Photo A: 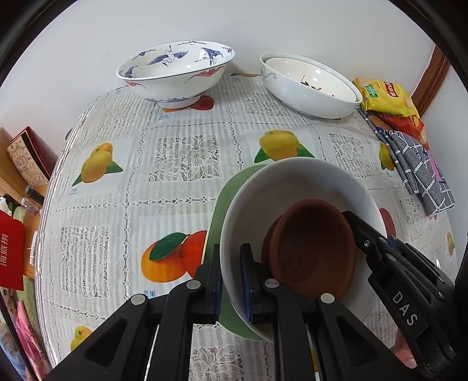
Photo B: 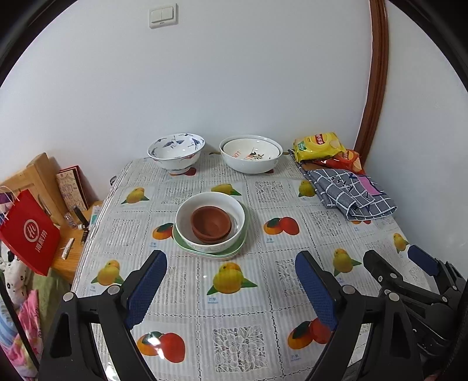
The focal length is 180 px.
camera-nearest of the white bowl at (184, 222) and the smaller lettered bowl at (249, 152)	The white bowl
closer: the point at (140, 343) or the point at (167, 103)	The point at (140, 343)
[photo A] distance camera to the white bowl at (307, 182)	12.1 centimeters
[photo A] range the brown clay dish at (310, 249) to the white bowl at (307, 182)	4.8 centimeters
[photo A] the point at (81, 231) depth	15.1 centimeters
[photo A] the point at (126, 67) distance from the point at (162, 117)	11.5 centimeters
